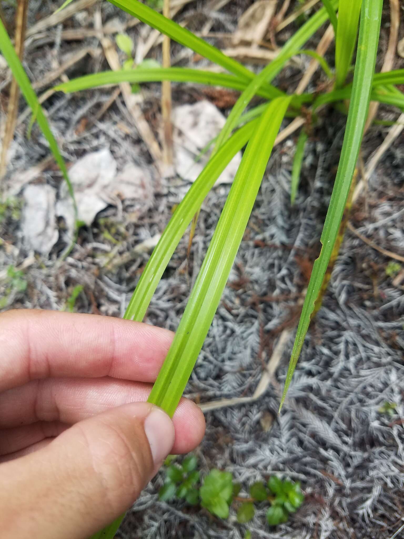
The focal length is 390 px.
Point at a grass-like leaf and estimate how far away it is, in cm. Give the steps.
Position in the image: (217, 261)
Edges: (163, 408), (280, 97)
Size in pixels = √((280 − 163)² + (408 − 97)²) = 332 px
Physical size ≈ 11.0 cm
Depth = focal length × physical size ÷ size in pixels = 390 × 11.0 ÷ 332 = 12.9 cm
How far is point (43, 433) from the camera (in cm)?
17.8
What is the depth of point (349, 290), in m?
0.186
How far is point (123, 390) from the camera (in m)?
0.175
